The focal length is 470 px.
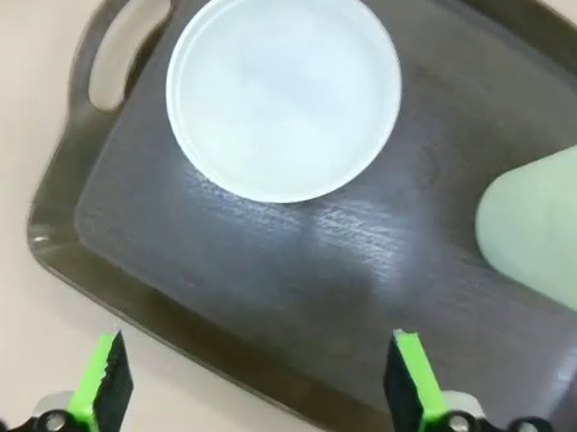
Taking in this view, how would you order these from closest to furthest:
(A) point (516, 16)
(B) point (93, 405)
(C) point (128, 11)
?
(B) point (93, 405) < (A) point (516, 16) < (C) point (128, 11)

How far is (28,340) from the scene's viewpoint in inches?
11.46

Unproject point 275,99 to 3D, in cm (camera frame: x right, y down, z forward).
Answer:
(-0.7, -6.7, 26.6)

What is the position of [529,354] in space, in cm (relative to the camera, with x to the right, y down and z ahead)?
(15.7, 8.9, 27.1)

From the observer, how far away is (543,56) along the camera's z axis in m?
0.27

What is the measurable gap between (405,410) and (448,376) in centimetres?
17.9

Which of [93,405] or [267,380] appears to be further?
[267,380]

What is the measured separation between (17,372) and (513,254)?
32.9 cm

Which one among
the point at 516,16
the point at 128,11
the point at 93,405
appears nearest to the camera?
the point at 93,405

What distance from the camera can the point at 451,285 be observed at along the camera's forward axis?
0.893 feet

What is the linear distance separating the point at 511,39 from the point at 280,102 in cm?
15.6

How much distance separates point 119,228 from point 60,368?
113 millimetres

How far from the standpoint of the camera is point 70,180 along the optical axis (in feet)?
0.89

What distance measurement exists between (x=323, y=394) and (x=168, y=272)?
12.0 centimetres

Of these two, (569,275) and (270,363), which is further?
(270,363)

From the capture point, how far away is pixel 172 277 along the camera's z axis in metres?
0.28

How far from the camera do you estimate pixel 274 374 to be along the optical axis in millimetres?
271

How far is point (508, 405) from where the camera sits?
272mm

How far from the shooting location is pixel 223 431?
0.29 m

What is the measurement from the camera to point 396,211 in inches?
10.72

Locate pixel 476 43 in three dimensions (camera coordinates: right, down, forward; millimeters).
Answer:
(119, -107, 269)

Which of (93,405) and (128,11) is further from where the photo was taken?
(128,11)

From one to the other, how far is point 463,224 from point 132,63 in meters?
0.23
